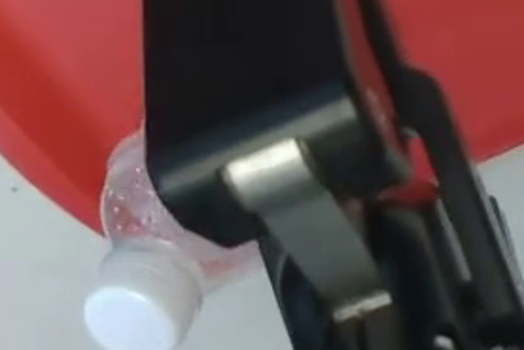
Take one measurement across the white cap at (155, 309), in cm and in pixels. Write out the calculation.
True size: about 3.0 cm
Endpoints: (99, 281), (189, 326)
Size in the image = sqrt((189 - 99)^2 + (326 - 281)^2) = 101 px
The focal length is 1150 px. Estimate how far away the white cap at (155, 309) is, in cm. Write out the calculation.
Distance = focal length * true size / size in the image = 1150 * 3.0 / 101 = 34.2 cm
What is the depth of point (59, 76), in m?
0.579
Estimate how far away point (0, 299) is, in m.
0.701
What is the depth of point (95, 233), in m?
0.645
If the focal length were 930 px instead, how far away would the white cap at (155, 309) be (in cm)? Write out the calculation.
Distance = focal length * true size / size in the image = 930 * 3.0 / 101 = 27.6 cm
